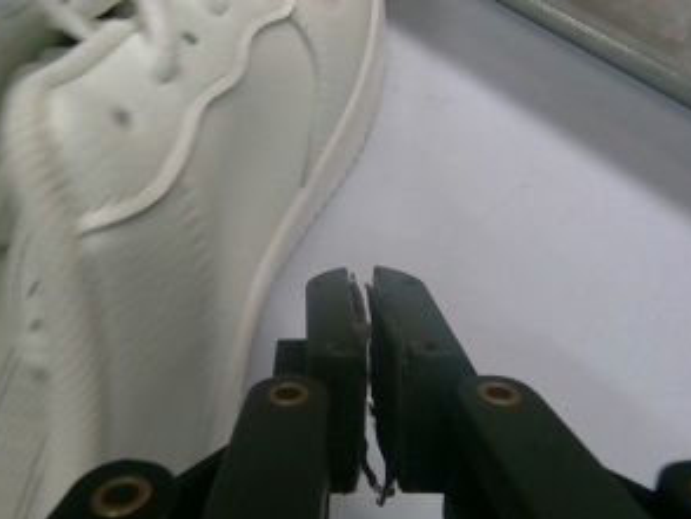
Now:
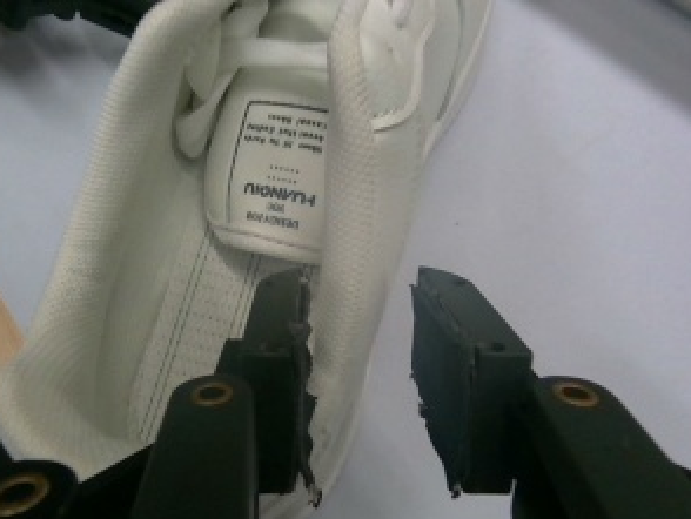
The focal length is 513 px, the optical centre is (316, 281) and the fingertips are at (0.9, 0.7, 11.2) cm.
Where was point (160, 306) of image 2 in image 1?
out of view
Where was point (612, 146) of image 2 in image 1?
[526, 206]
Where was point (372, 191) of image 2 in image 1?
[99, 317]
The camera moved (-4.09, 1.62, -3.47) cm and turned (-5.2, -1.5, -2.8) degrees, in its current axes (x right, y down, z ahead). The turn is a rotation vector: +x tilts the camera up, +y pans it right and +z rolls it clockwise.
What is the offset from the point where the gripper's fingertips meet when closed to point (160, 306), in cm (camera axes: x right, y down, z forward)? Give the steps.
Same point in image 1: out of view, so can't triangulate
Depth by eye: about 17.5 cm
Right of the camera = (x - centre x) * depth / focal length = (160 - 316) * 17.5 / 513 = -5.3 cm
Down from the camera = (y - centre y) * depth / focal length = (306 - 281) * 17.5 / 513 = 0.9 cm
Offset = (right, down, depth) - fingertips = (-5.3, 0.9, 17.5) - (0.9, 0.7, 11.2) = (-6.2, 0.2, 6.3) cm
Between the fingers? no
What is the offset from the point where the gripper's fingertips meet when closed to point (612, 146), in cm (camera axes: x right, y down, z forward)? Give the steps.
Same point in image 1: (526, 206)
Lens distortion: small
With the camera's turn undone = (526, 206) rotated by (5.2, 1.5, 2.8) degrees = (550, 168)
Disparity in x = 550 - 612 = -62 px
Pixels from centre = 550 - 316 = 234 px
Depth = (focal length * move right - pixels from centre * move ahead) / disparity = (513 * (-4.09) - 234 * (-3.47)) / (-62) = (-2098.17 - (-811.98)) / (-62) = -1286.19 / (-62) = 20.7 cm
Right of the camera = (x - centre x) * depth / focal length = (612 - 316) * 20.7 / 513 = 11.9 cm
Down from the camera = (y - centre y) * depth / focal length = (146 - 281) * 20.7 / 513 = -5.4 cm
Offset = (right, down, depth) - fingertips = (11.9, -5.4, 20.7) - (0.9, 0.7, 11.2) = (11.0, -6.1, 9.5) cm
Between the fingers? no
